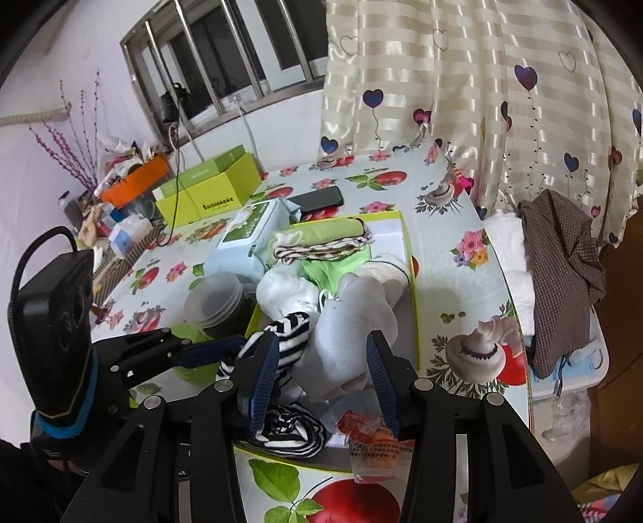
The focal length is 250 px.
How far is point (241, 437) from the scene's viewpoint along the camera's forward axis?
63 millimetres

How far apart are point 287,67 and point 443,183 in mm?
525

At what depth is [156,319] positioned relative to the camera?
0.337 m

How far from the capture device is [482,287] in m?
0.210

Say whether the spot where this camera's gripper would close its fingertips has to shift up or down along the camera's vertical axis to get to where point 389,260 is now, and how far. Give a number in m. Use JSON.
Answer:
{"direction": "up", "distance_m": 0.049}

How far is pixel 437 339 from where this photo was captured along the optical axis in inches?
7.90

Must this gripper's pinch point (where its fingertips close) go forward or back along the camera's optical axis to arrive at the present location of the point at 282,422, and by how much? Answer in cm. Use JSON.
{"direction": "forward", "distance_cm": 2.6}

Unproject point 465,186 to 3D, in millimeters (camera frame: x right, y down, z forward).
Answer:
(360, -216, 513)

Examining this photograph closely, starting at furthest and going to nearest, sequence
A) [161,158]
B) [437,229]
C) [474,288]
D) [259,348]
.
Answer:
[161,158]
[437,229]
[474,288]
[259,348]

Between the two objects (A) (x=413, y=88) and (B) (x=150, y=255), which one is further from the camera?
(B) (x=150, y=255)

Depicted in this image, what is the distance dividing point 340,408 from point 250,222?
0.251m

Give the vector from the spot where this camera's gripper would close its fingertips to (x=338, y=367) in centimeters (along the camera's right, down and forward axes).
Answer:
(1.0, 2.0, 1.2)

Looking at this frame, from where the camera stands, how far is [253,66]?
0.451m

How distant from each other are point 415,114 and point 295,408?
1.869ft

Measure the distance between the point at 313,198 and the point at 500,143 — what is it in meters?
0.423

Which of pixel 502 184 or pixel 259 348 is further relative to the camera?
pixel 502 184

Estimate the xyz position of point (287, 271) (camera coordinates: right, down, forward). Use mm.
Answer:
(-32, -2, 239)

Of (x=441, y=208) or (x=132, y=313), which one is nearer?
(x=441, y=208)

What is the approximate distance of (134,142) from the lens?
640 mm

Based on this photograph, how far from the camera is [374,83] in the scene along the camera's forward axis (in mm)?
381

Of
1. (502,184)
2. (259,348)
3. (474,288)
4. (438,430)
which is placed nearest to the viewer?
(438,430)

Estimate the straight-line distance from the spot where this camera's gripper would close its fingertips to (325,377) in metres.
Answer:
0.032

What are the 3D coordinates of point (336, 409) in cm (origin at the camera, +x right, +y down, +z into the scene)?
(1.1, 9.4, 15.4)

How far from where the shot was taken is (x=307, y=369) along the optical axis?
5.93 inches

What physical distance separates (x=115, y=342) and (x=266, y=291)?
148mm

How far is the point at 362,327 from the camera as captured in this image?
0.470ft

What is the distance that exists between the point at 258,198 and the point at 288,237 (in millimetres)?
355
